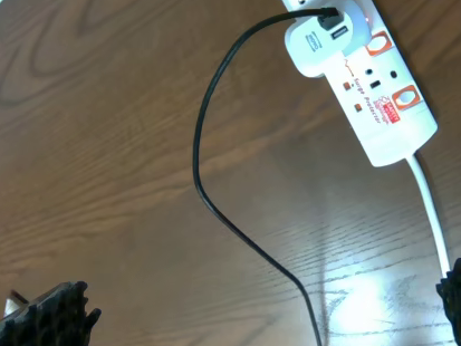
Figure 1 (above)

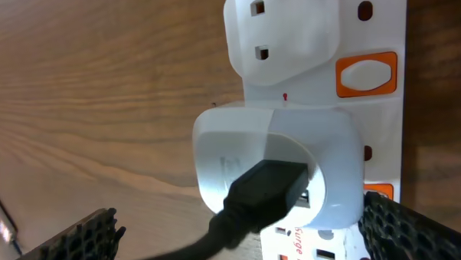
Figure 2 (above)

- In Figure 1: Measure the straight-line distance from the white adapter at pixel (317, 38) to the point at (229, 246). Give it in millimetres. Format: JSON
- {"result_mm": 257}
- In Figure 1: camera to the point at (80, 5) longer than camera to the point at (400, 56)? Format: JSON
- {"result": true}
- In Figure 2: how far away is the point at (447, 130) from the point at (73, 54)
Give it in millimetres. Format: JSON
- {"result_mm": 272}
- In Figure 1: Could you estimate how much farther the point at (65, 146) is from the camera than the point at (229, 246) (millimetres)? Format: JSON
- {"result_mm": 77}
